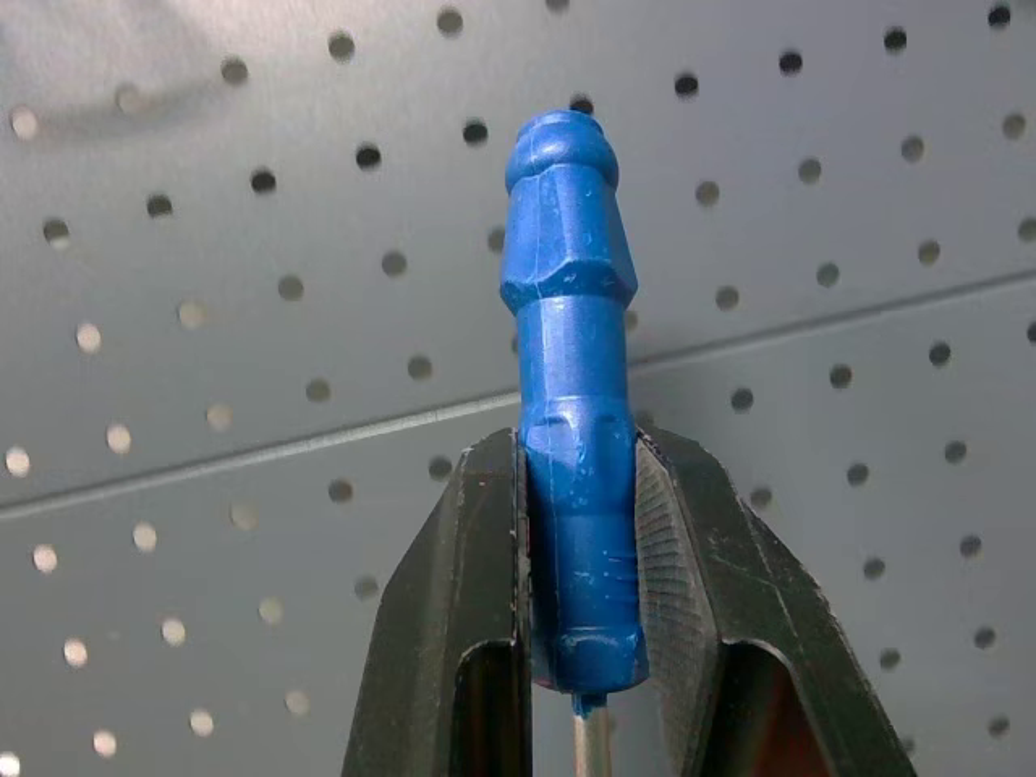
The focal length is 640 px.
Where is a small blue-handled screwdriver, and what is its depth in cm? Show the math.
Position in the image: (573, 421)
Edges: (563, 110), (581, 694)
Apparent span = √((581 - 563)² + (694 - 110)²) = 584 px
Physical span ≈ 9.1 cm
Depth = focal length · physical span / apparent span = 640 · 9.1 / 584 = 10.0 cm
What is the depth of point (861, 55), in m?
0.175
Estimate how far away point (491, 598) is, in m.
0.062
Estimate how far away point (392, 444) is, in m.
0.182
